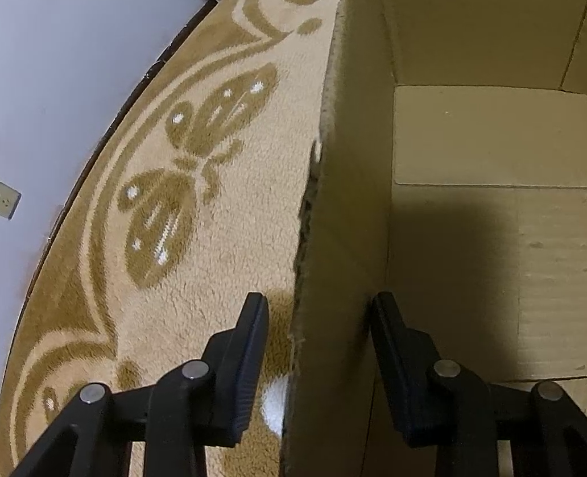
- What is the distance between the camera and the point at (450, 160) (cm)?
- ~17.5 cm.
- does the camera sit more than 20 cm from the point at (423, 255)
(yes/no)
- No.
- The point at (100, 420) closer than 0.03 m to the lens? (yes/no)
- No.
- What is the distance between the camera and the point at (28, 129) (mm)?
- ~751 mm.
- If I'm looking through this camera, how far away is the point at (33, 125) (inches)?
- ~29.9 in.
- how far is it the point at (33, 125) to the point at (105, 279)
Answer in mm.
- ~844 mm.
